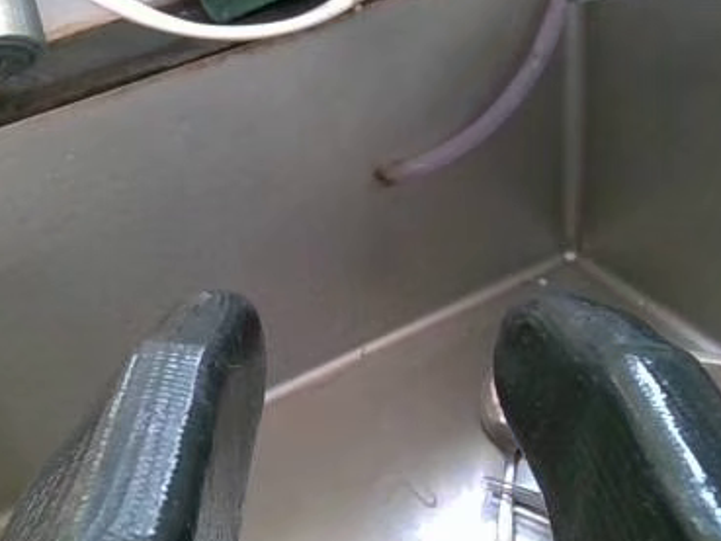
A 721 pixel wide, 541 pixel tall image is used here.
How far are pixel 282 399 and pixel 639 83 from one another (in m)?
0.275

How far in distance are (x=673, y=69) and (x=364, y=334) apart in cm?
23.1

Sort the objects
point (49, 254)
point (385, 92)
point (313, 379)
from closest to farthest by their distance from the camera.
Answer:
point (49, 254) < point (385, 92) < point (313, 379)

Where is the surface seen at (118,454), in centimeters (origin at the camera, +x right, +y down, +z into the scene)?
(-1.9, 1.5, 6.1)

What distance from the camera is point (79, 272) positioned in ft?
1.236

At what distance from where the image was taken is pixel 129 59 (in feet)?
1.166

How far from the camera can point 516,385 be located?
95mm

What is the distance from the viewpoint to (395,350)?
496 millimetres

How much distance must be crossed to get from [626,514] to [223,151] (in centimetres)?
34.0

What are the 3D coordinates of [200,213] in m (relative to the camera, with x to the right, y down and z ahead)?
(-0.083, -0.030, 0.395)

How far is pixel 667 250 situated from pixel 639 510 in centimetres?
42.6

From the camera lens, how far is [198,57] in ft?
1.184

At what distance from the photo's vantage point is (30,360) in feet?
1.263

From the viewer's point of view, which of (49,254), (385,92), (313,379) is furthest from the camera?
(313,379)

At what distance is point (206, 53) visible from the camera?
363 mm

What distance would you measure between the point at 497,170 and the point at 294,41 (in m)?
0.162

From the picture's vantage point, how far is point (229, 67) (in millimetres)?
367

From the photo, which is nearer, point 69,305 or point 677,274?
point 69,305

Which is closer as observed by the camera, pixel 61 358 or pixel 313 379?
pixel 61 358

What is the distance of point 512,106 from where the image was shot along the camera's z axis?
45.4cm

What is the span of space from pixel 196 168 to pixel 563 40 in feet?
0.738

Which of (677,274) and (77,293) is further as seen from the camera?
(677,274)

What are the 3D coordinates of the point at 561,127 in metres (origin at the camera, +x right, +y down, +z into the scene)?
(0.124, -0.089, 0.485)
